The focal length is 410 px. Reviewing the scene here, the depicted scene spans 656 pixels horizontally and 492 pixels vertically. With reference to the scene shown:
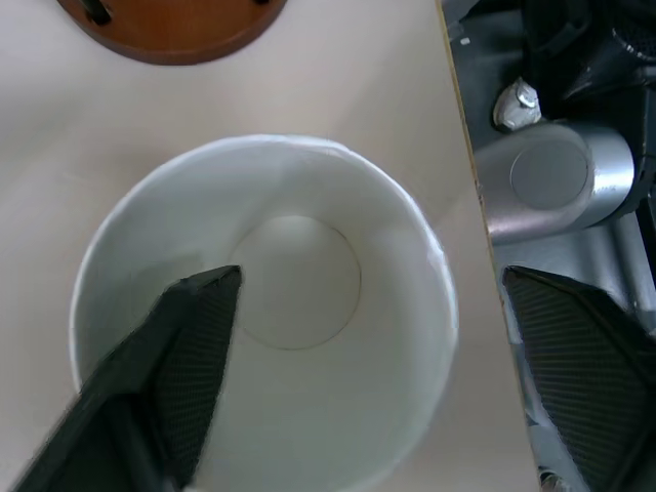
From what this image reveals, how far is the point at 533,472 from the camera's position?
0.569ft

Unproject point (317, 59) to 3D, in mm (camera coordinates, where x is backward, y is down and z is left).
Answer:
(-186, -87, 5)

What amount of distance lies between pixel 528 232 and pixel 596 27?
0.16 m

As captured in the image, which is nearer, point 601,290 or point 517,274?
point 601,290

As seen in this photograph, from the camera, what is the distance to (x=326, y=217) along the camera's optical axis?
164mm

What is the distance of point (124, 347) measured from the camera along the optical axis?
63mm

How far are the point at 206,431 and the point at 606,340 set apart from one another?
7.5 centimetres

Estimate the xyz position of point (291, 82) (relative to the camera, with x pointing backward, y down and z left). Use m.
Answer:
(-0.184, -0.075, 0.017)

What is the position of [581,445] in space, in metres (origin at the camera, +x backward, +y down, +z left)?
(-0.074, 0.037, -0.047)

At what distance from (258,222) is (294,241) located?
0.02m

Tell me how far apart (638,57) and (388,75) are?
0.21 metres

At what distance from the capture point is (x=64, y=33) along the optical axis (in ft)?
0.58

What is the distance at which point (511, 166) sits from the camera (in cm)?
34.4

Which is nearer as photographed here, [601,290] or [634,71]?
[601,290]

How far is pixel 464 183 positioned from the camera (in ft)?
0.61

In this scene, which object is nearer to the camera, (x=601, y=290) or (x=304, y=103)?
(x=601, y=290)

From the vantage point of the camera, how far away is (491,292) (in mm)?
183

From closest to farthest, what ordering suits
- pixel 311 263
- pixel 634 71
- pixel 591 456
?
pixel 591 456, pixel 311 263, pixel 634 71

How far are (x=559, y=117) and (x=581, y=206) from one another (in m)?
0.08

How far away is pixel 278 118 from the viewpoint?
0.596 ft

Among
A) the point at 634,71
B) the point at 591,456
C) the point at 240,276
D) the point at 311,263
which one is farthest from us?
the point at 634,71

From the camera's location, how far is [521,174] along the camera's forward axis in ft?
1.11

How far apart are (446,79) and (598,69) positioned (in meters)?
0.18
